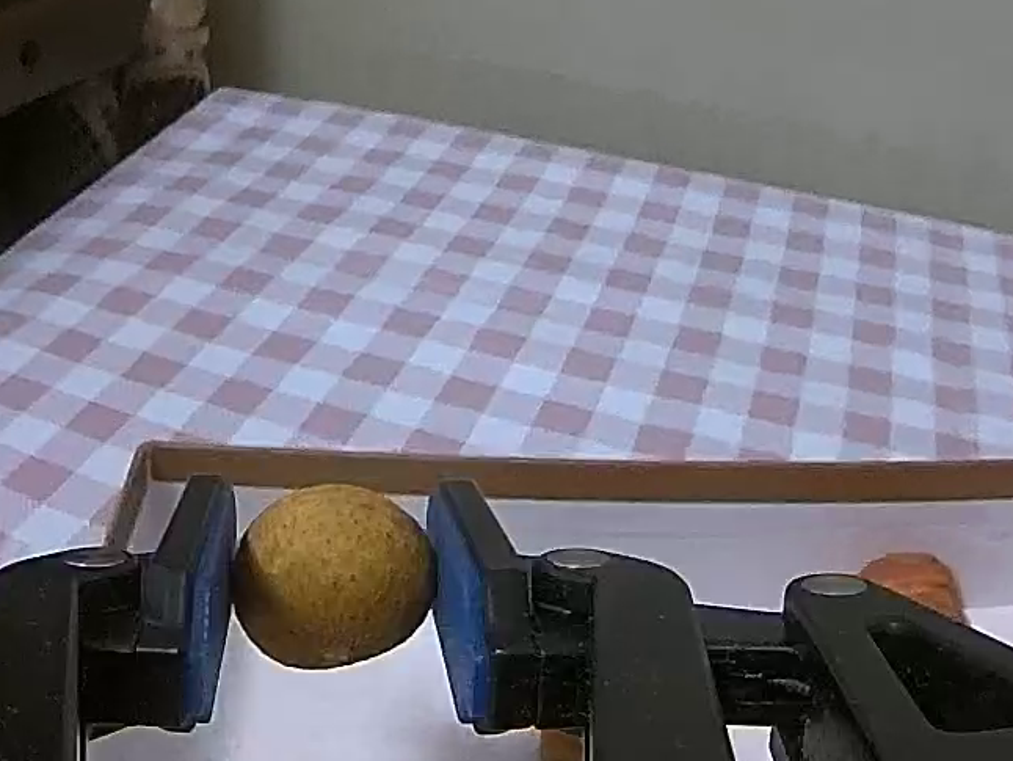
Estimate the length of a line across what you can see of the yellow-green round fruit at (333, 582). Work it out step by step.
Physical size ≈ 2.2 cm
Edge pixels: (333, 485), (333, 666)
Apparent size = 666 - 485 = 181 px
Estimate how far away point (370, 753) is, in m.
0.223
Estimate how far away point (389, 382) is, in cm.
35.0
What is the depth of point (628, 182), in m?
0.477
